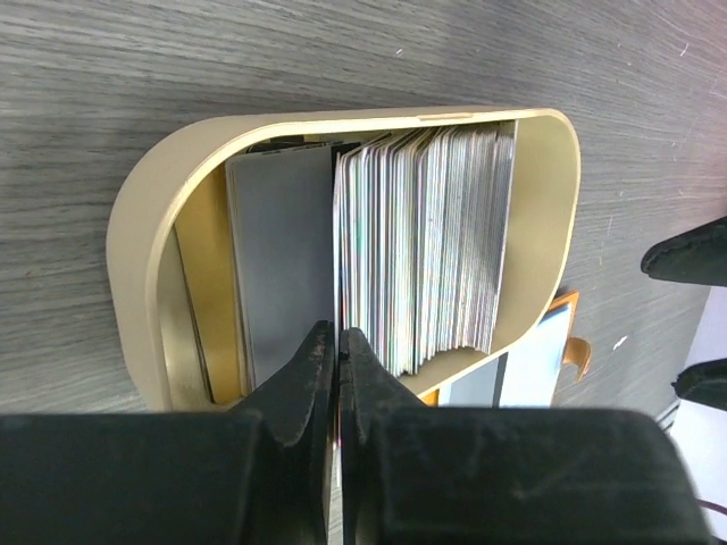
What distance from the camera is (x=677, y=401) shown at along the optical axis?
71.8 centimetres

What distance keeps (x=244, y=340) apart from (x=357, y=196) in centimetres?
5.8

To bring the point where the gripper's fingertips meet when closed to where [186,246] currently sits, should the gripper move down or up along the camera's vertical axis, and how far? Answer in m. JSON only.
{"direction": "up", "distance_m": 0.026}

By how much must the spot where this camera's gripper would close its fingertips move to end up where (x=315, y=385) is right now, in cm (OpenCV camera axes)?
(0.0, 0.3, -5.6)

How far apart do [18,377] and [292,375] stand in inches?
3.34

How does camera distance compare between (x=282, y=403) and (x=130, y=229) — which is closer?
(x=282, y=403)

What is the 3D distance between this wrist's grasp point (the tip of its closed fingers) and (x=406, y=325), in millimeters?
38

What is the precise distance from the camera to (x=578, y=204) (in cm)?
32.3

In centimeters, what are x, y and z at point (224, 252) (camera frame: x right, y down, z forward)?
(-4.2, -0.6, 14.7)

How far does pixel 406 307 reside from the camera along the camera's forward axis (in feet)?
0.575

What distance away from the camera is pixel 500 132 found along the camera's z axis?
178mm

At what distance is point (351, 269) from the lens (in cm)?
15.7

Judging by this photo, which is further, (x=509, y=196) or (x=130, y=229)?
(x=509, y=196)

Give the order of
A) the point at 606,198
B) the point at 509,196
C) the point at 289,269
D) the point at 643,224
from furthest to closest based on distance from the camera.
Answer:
the point at 643,224 → the point at 606,198 → the point at 509,196 → the point at 289,269

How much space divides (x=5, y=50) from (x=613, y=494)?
0.139 m

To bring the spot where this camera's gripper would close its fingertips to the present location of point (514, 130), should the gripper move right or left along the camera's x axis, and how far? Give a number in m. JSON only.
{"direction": "right", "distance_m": 0.063}

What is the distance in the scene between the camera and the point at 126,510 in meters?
0.030

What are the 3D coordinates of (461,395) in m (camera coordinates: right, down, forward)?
(0.054, 0.068, 0.274)

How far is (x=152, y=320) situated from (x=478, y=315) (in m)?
0.131

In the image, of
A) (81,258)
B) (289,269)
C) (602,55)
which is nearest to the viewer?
(81,258)

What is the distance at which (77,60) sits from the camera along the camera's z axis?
0.117 meters

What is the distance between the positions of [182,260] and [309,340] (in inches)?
1.86

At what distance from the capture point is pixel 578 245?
0.340m

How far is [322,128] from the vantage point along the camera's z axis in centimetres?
11.6

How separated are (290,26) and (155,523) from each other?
0.505 ft

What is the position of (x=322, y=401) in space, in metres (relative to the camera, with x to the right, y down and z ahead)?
(-0.008, 0.023, 0.089)

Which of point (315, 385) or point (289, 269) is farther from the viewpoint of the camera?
point (289, 269)
